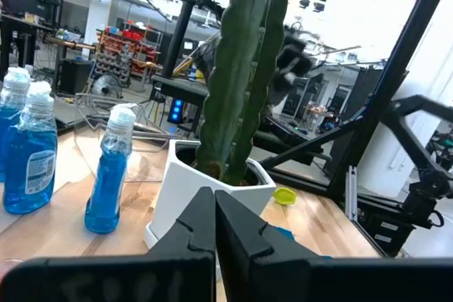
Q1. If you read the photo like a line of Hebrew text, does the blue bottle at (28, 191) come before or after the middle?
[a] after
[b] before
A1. [a] after

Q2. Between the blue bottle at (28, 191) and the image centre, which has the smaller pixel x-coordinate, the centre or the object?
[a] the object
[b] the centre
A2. [a] the object

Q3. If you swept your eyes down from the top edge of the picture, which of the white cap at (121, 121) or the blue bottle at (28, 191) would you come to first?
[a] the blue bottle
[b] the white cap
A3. [b] the white cap

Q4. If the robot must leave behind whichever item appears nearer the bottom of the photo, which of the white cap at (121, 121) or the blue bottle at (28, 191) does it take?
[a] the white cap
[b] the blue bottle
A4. [a] the white cap

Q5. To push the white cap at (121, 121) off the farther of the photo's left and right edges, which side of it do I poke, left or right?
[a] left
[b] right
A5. [a] left

